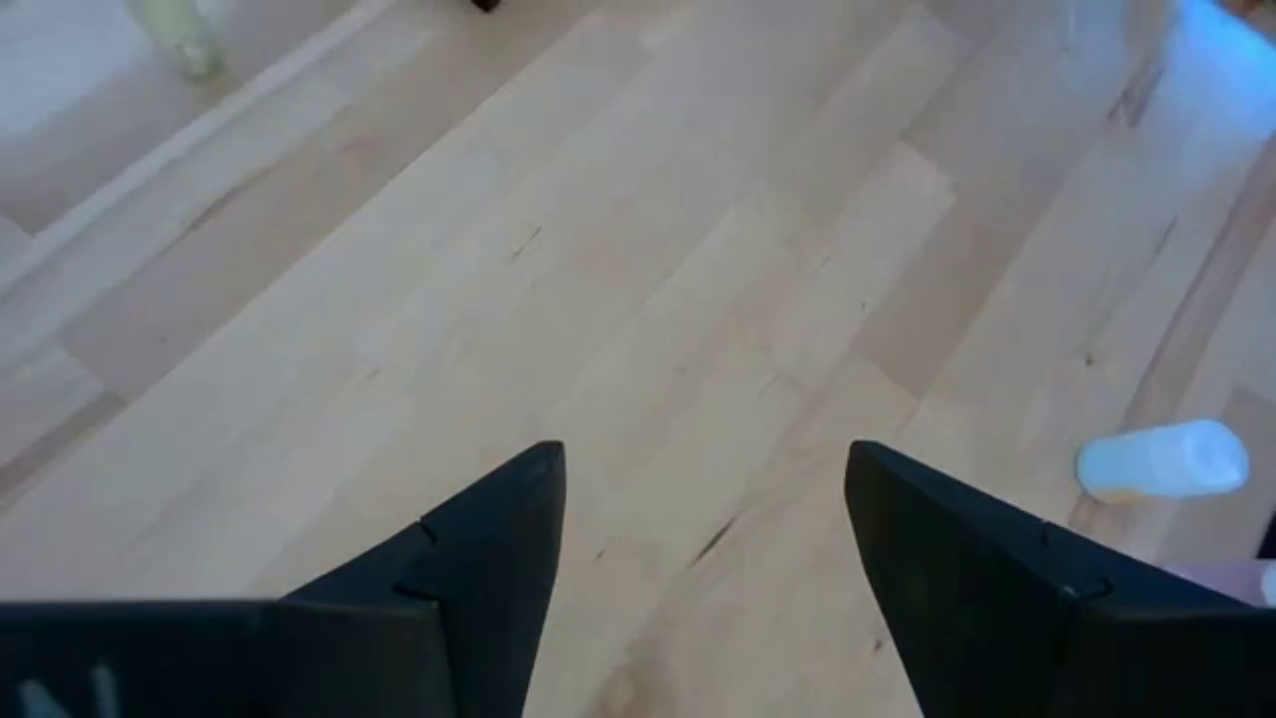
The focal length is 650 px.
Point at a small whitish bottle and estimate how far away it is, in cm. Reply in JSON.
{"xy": [1185, 459], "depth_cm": 27.8}
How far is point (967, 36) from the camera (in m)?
0.412
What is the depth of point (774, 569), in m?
0.298
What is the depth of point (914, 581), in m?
0.081
